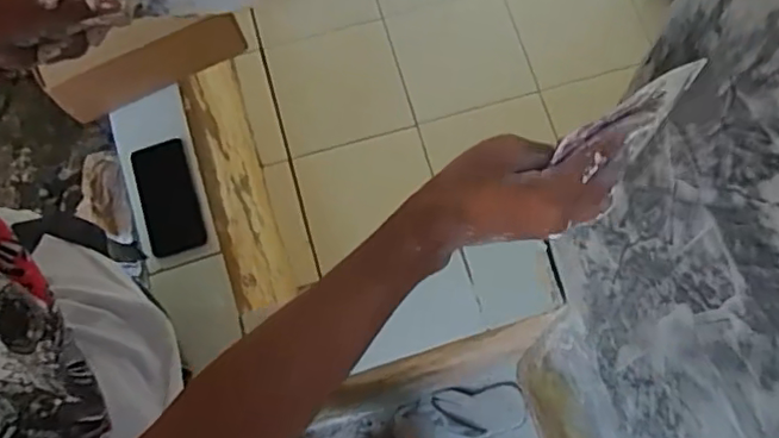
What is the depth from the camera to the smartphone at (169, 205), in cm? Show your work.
Opposite edges: (156, 143), (182, 253)
Physical span across the line of sight ≈ 15.3 cm
Apparent span = √((182 - 156)² + (253 - 143)²) = 113 px
Focal length ≈ 680 px
Depth = focal length × physical span / apparent span = 680 × 15.3 / 113 = 92.1 cm
